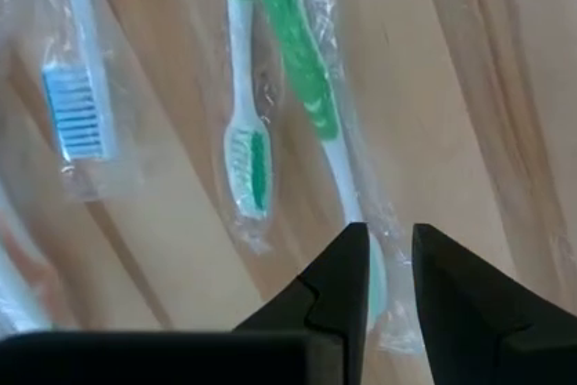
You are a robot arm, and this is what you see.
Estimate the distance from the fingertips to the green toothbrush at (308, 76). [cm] 5.4 centimetres
